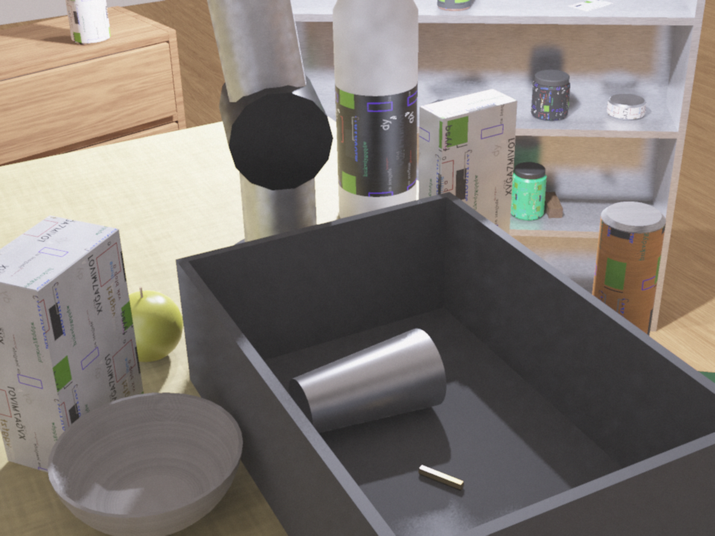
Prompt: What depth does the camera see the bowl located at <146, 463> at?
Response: It's about 31.2 inches away.

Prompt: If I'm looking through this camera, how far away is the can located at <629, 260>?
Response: 33.7 inches, roughly.

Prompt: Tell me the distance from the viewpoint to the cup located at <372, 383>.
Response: Approximately 31.4 inches.

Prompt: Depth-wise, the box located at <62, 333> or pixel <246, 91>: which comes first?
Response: That's the box located at <62, 333>.

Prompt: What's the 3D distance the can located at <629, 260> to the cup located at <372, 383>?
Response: ~9.5 inches

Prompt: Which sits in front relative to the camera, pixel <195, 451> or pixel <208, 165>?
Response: Closer: pixel <195, 451>

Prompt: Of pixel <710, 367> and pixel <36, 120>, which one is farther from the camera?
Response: pixel <710, 367>

